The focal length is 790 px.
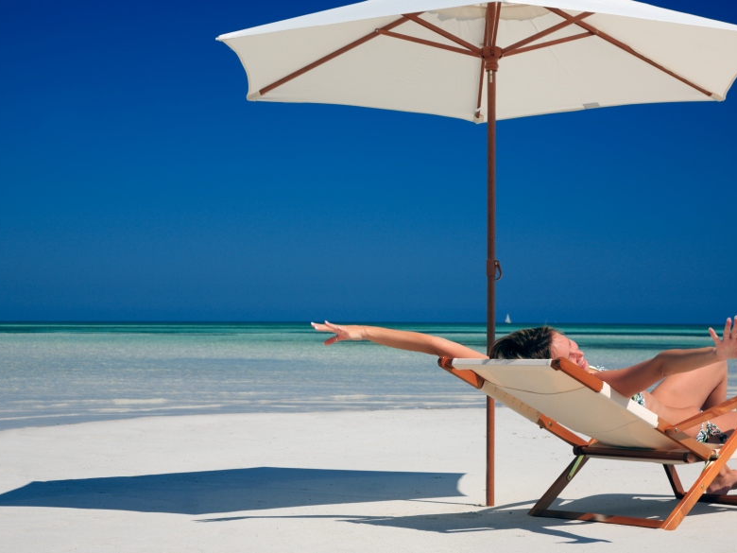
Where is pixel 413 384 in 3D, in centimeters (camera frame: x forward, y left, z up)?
(1241, -70, -168)

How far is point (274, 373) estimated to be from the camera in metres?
14.7

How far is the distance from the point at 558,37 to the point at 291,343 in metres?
27.5

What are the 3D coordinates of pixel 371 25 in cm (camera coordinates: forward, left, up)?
(436, -2, 138)

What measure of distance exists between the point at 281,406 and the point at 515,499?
17.7ft

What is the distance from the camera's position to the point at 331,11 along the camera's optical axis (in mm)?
3680

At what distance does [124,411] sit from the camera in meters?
8.62

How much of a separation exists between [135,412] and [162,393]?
220 centimetres

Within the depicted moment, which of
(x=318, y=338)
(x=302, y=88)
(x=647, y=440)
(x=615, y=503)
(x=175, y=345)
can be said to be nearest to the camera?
(x=647, y=440)

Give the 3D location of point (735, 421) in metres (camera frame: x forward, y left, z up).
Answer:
(3.72, -1.72, -0.68)

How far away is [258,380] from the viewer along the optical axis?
13.1 meters

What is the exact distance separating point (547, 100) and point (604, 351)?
2183 centimetres

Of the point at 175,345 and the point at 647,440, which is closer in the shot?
the point at 647,440

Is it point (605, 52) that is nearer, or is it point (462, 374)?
point (462, 374)

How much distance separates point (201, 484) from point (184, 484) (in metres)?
0.10

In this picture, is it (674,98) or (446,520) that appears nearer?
(446,520)

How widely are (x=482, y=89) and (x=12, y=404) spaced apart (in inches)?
273

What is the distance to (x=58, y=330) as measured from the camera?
56.0 meters

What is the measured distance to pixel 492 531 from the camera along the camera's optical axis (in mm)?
3391

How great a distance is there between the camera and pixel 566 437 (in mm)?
3739

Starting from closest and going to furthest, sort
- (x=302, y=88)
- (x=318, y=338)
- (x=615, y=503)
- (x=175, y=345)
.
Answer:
(x=615, y=503) → (x=302, y=88) → (x=175, y=345) → (x=318, y=338)

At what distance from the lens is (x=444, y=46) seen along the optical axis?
4.24 metres

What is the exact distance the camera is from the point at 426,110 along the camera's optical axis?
5.33m
